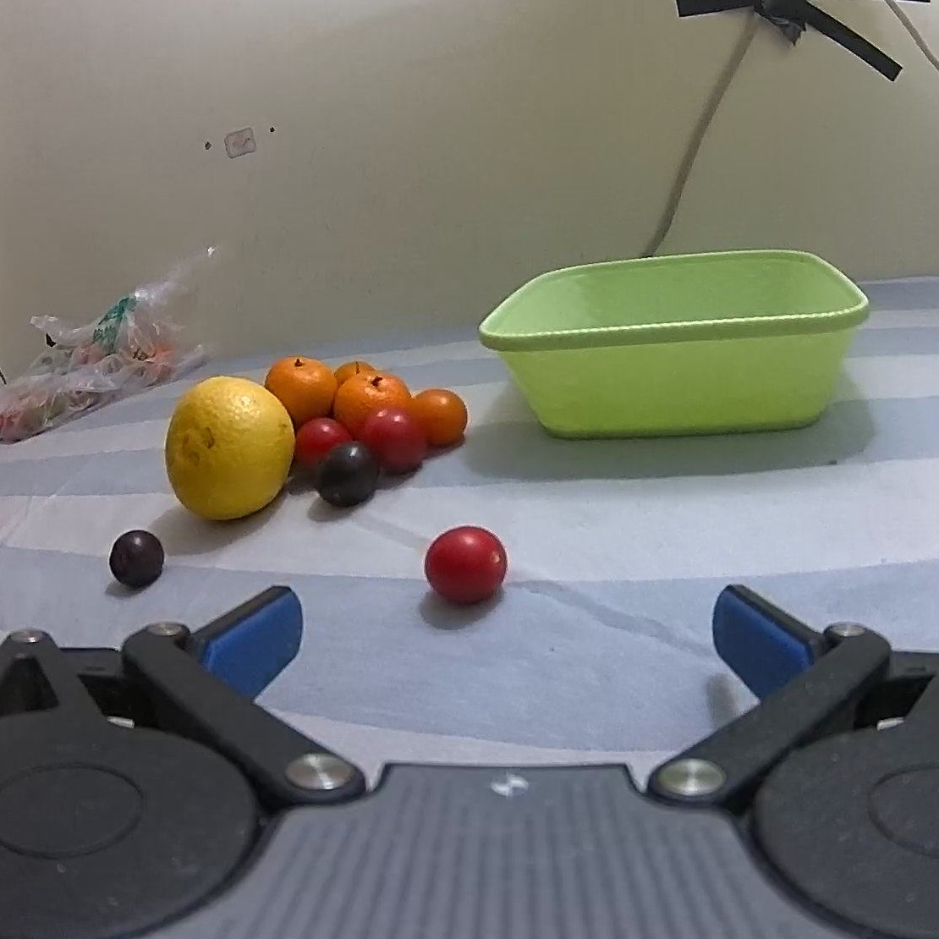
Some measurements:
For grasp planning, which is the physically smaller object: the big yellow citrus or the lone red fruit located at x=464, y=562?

the lone red fruit

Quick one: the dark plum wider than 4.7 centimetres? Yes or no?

no

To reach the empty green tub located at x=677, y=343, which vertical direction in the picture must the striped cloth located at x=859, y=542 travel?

up

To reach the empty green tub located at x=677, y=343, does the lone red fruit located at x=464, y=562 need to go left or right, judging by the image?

right

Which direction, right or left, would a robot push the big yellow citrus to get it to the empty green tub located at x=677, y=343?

right

